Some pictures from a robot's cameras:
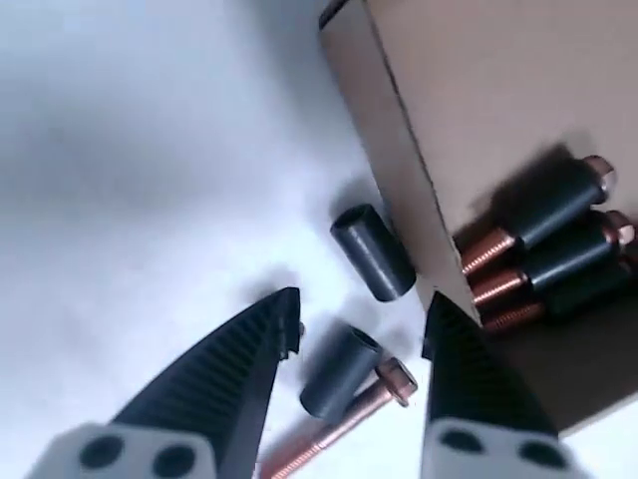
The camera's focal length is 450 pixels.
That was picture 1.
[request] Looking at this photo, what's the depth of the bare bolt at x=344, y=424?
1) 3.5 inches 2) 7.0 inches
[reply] 2
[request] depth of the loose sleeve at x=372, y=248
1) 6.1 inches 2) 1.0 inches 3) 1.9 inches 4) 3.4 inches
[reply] 1
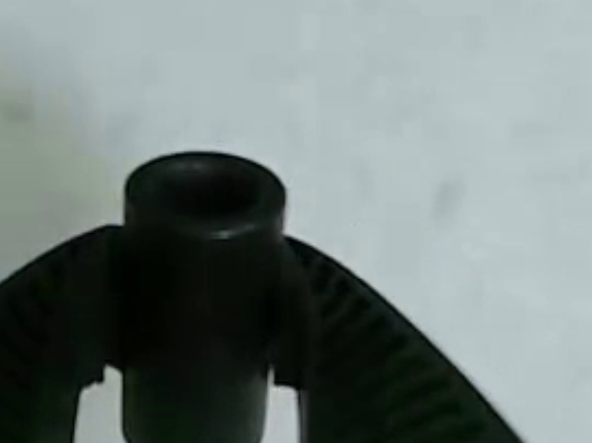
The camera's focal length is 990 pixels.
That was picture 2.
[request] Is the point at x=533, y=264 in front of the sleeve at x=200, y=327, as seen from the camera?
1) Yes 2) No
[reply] 2
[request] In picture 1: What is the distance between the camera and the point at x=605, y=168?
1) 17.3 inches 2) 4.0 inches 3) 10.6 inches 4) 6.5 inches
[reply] 4
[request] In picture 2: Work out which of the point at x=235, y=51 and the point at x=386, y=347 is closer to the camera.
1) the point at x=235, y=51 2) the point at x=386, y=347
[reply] 2
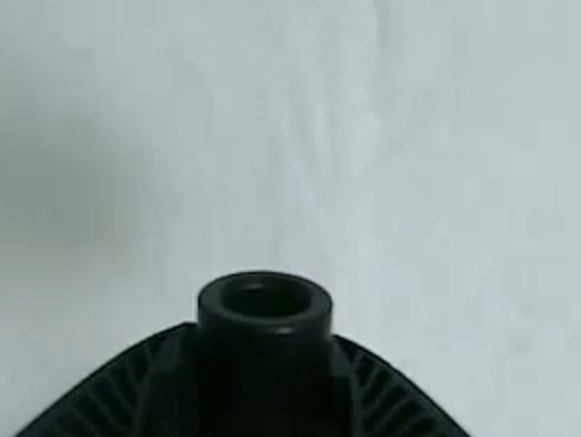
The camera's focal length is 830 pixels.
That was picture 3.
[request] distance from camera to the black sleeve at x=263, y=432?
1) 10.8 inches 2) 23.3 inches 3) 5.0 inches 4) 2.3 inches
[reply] 3
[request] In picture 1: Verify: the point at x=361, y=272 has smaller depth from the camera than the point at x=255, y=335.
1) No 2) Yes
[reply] 1
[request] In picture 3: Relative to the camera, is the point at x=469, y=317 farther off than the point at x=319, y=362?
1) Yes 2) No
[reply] 1
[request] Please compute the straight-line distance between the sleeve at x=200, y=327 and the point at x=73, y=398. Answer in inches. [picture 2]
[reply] 0.7 inches
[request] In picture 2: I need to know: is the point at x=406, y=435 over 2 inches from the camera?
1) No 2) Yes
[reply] 2
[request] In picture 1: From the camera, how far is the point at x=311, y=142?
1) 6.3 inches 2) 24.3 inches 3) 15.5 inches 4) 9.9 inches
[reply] 1
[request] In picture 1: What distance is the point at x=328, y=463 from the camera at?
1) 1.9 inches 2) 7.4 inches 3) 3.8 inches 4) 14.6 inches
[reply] 2
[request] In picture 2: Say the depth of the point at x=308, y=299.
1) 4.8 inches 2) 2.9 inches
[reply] 1
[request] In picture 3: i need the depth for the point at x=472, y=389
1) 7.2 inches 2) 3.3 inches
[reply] 1
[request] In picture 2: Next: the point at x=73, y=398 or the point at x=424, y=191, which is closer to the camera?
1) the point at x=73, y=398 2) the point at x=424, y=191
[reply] 1
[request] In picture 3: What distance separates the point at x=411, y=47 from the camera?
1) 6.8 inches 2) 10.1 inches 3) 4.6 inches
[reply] 1
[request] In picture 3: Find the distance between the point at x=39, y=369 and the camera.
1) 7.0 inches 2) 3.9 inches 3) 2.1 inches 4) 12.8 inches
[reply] 1
